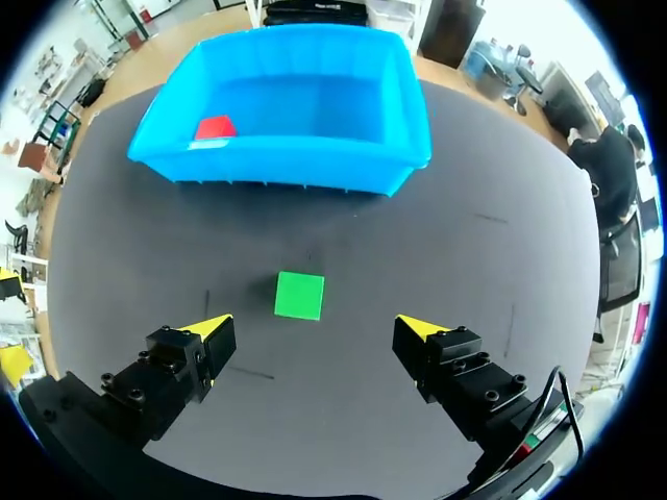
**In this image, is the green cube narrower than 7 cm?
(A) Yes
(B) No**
A

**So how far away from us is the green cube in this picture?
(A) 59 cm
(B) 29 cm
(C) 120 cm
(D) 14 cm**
D

